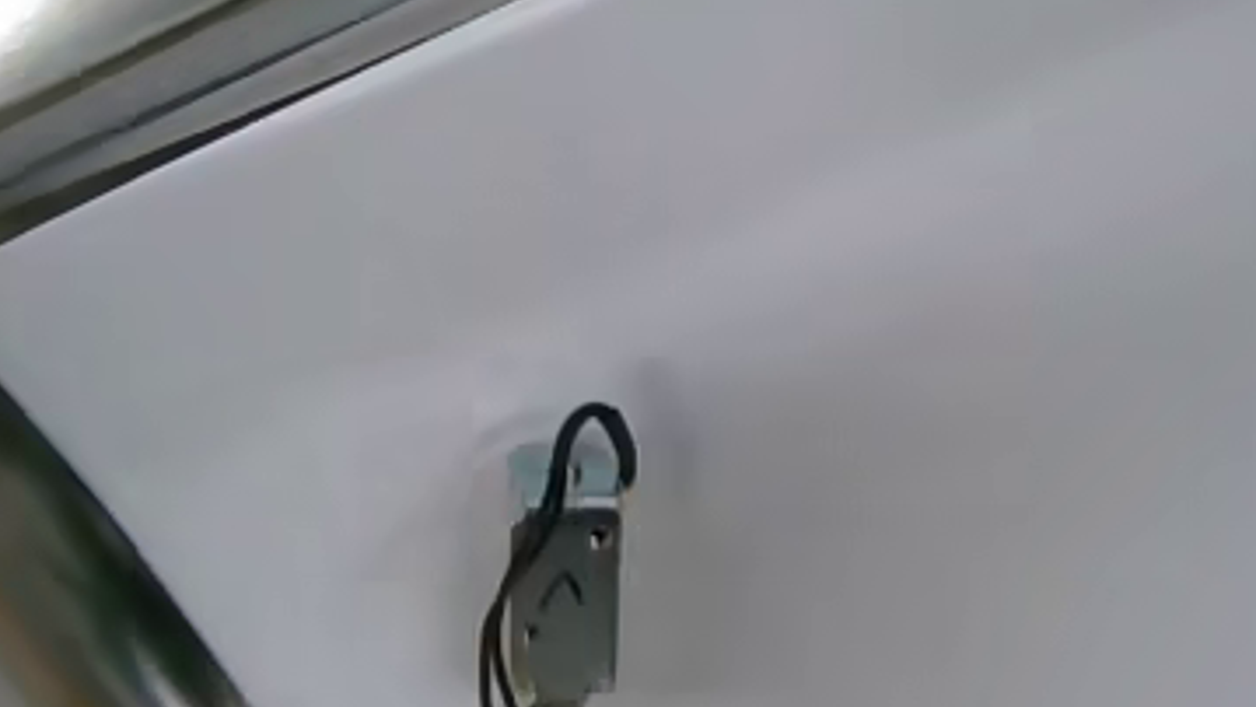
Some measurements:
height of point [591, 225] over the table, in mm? 0 mm
